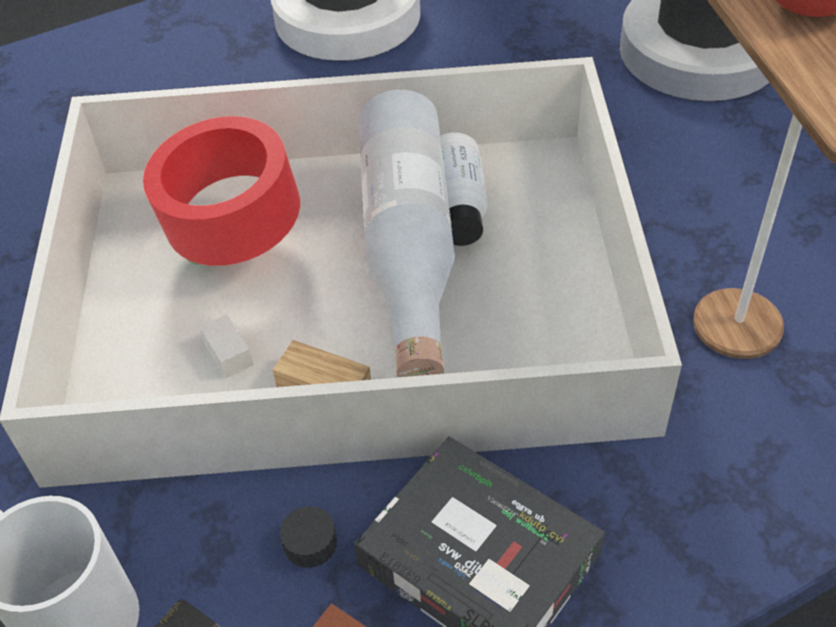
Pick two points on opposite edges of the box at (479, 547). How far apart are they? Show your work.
True size ≈ 11.4 cm
Endpoints: (400, 491), (563, 606)
Apparent size = √((563 − 400)² + (606 − 491)²) = 199 px
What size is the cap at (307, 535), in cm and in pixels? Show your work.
True size ≈ 3.6 cm
Endpoints: (302, 507), (314, 566)
Apparent size = √((314 − 302)² + (566 − 507)²) = 60 px
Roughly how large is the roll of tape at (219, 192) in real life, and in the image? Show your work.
True size ≈ 9.7 cm
Endpoints: (155, 214), (290, 168)
Apparent size = √((290 − 155)² + (214 − 168)²) = 143 px
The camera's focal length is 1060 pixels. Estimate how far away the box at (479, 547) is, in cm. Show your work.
Distance from the camera = focal length × true size / apparent size = 1060 × 11.4 / 199 = 60.7 cm
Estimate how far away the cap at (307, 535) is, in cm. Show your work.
Distance from the camera = focal length × true size / apparent size = 1060 × 3.6 / 60 = 63.6 cm
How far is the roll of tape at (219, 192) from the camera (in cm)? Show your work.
Distance from the camera = focal length × true size / apparent size = 1060 × 9.7 / 143 = 71.9 cm
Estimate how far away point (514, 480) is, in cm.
63.3
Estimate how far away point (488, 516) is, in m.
0.618
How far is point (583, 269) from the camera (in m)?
0.774
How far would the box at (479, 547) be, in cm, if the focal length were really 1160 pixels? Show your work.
Distance from the camera = focal length × true size / apparent size = 1160 × 11.4 / 199 = 66.5 cm
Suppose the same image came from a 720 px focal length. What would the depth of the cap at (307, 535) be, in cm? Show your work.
Distance from the camera = focal length × true size / apparent size = 720 × 3.6 / 60 = 43.2 cm
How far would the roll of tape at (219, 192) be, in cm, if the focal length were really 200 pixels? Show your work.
Distance from the camera = focal length × true size / apparent size = 200 × 9.7 / 143 = 13.6 cm
